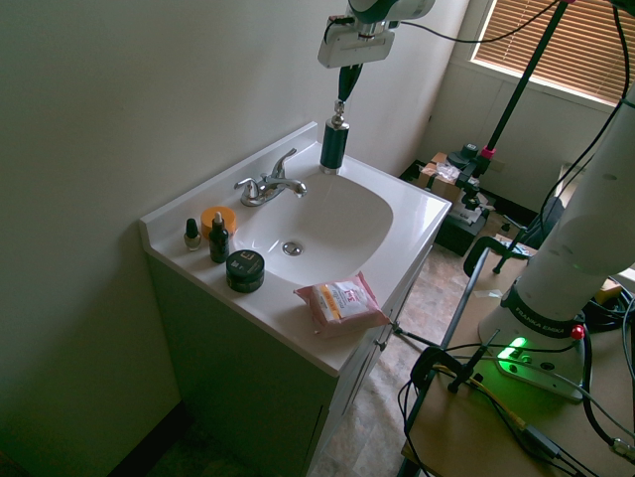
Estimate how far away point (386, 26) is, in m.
0.842
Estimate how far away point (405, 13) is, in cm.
71.5
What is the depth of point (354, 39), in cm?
83.7
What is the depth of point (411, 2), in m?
0.698
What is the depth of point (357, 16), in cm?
70.7
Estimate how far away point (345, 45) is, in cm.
83.5
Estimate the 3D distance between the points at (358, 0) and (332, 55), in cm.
15.7
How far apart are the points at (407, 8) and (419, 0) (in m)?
0.027
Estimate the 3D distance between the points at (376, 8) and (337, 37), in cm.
14.8
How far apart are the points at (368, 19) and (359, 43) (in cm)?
16.8
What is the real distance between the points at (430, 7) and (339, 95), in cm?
29.1
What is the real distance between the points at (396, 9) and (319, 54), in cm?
20.2
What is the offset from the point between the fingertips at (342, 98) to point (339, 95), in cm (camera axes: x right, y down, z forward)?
-0.8, -0.5, -0.5
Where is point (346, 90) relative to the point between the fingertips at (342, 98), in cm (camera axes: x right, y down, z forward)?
0.8, -0.9, -2.8
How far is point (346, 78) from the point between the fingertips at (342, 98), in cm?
6.5
